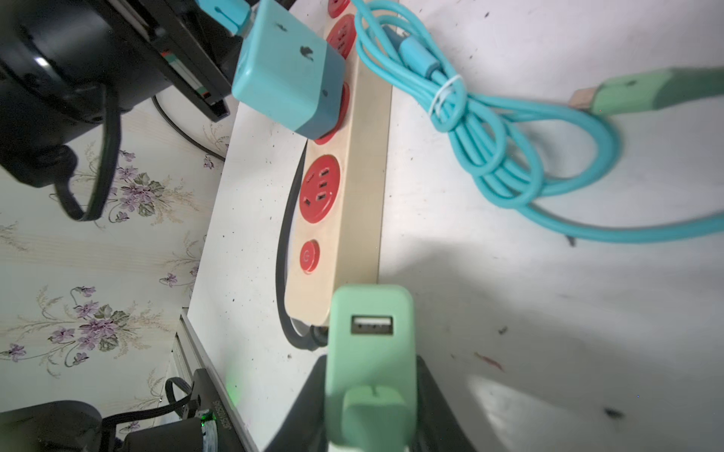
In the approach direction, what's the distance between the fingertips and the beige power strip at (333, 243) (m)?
0.041 m more.
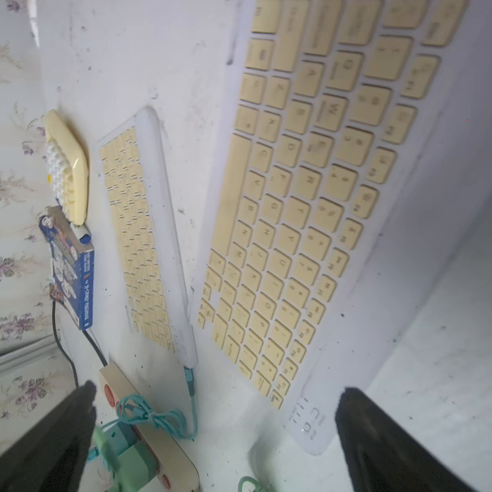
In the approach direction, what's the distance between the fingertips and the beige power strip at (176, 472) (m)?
0.127 m more.
